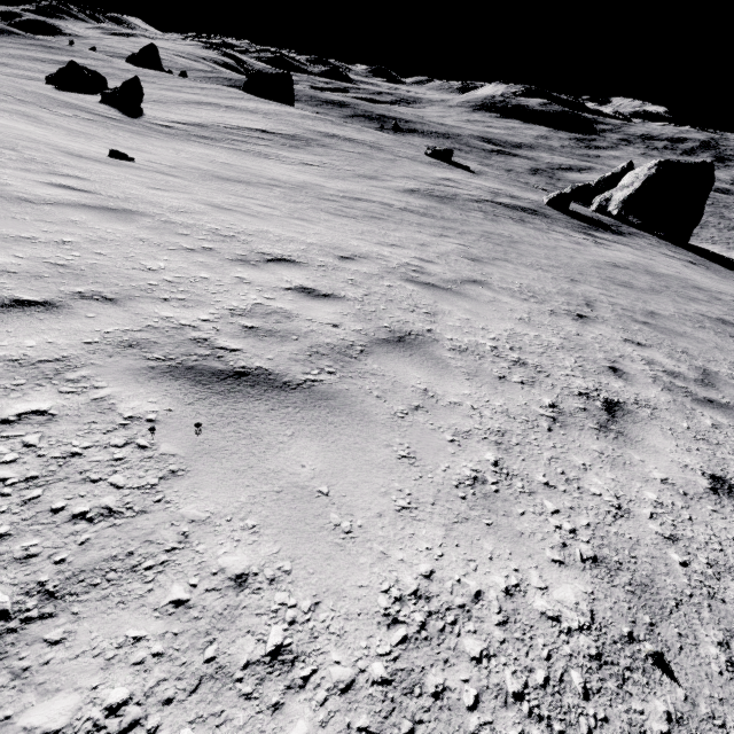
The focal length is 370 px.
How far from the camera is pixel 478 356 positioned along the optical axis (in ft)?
12.5

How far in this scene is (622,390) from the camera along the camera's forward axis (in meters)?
4.21

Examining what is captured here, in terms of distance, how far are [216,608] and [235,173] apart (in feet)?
50.1

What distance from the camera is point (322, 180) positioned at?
57.1ft

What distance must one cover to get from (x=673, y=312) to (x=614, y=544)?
11.3 metres

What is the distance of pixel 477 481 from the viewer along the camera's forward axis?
2125 millimetres

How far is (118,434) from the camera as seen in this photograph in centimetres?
161

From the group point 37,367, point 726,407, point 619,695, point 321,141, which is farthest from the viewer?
point 321,141

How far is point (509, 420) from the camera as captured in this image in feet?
9.45

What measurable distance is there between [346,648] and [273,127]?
40417 millimetres

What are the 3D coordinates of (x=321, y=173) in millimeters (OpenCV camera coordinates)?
(-2434, -10383, 19719)

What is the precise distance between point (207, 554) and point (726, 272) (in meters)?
35.3

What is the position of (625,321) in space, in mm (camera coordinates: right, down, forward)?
(5582, -978, 7922)

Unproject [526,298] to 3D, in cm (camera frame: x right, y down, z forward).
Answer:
(313, -133, 717)

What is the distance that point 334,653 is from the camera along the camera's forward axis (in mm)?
1141

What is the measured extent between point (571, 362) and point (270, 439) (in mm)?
4033

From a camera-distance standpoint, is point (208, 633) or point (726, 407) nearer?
point (208, 633)

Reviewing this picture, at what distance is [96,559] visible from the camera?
1.16 metres

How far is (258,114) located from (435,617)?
52.2 metres

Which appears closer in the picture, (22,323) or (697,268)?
(22,323)

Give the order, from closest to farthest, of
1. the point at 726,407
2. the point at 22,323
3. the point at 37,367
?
the point at 37,367, the point at 22,323, the point at 726,407

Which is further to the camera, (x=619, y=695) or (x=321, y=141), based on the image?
(x=321, y=141)

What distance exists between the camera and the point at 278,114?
46.3 meters
